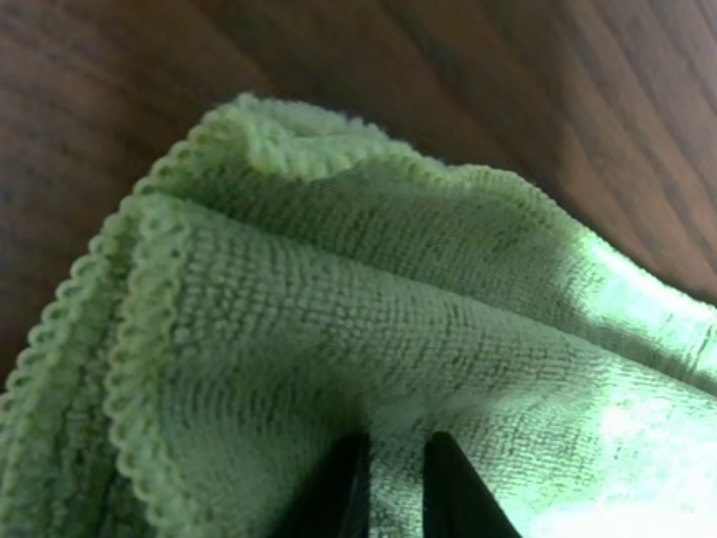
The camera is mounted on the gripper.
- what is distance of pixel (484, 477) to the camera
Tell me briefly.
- The depth is 0.105 m.
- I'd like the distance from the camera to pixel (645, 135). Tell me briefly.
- Roughly 0.123 m.
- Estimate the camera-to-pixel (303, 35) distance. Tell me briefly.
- 0.077 m from the camera.
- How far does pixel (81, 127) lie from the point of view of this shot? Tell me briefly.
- The camera is 0.067 m from pixel (81, 127).
